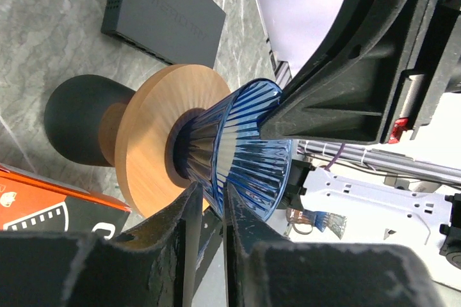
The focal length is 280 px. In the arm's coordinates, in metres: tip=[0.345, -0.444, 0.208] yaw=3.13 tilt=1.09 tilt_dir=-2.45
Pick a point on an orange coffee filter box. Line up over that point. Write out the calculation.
Orange coffee filter box: pixel (5, 199)
Spot straight below the gripper: (150, 170)
Error right in the image ≈ -0.053 m
Error up in the image ≈ -0.025 m
Image right, in the arm's axes = (cos(yaw), sin(yaw)) = (cos(3.13), sin(3.13)) = (-1.000, 0.012)
Image up, in the arm's axes = (-sin(yaw), cos(yaw)) = (-0.012, -1.000)
Move = error right * image right + error up * image up = -0.053 * (-1.000, 0.012) + (-0.025) * (-0.012, -1.000) = (0.053, 0.024) m
Goal = tip + move = (0.345, -0.444) + (0.053, 0.024) = (0.398, -0.420) m
Length of the move = sqrt(0.053^2 + 0.024^2) = 0.058 m
Already lined up (within 0.02 m)? 0.058 >= 0.02, so no
